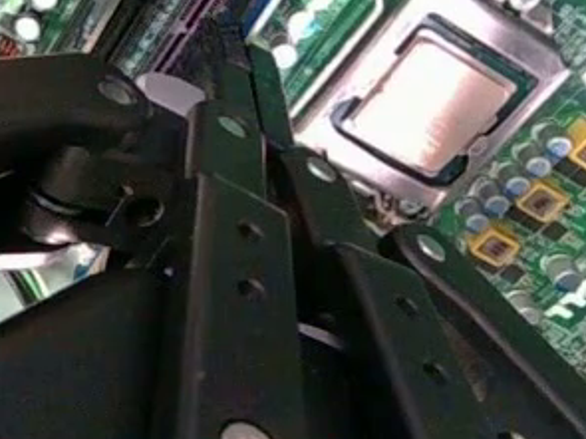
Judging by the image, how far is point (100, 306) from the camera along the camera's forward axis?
0.083 m

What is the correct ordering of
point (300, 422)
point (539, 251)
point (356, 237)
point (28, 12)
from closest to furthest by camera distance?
point (300, 422) < point (356, 237) < point (28, 12) < point (539, 251)

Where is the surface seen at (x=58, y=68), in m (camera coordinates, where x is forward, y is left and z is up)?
(0.112, 0.035, 0.022)

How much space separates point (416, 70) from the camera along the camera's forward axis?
0.194 metres

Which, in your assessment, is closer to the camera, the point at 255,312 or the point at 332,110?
the point at 255,312

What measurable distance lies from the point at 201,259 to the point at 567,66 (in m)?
0.142

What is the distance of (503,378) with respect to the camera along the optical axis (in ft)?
0.375

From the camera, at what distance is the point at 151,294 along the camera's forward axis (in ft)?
0.292

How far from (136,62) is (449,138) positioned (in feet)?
0.268

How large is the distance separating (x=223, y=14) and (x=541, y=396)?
0.112 m

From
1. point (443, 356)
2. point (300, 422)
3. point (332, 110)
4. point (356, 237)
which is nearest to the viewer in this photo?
point (300, 422)

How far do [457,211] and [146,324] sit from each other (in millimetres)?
153

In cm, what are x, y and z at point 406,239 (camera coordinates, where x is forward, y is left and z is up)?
(12.9, -1.7, -0.3)

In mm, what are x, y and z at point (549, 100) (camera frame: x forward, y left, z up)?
(207, -63, 30)

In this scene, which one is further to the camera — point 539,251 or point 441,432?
point 539,251

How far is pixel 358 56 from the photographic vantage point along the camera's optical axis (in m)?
0.192

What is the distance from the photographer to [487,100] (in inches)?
7.92

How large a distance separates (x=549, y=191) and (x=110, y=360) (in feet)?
0.544

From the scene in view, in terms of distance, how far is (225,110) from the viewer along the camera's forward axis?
128 millimetres

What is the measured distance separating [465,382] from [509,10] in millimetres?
121

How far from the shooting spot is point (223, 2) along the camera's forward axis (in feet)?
0.595

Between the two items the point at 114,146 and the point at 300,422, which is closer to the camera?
the point at 300,422

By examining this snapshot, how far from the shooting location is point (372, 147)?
0.682 ft
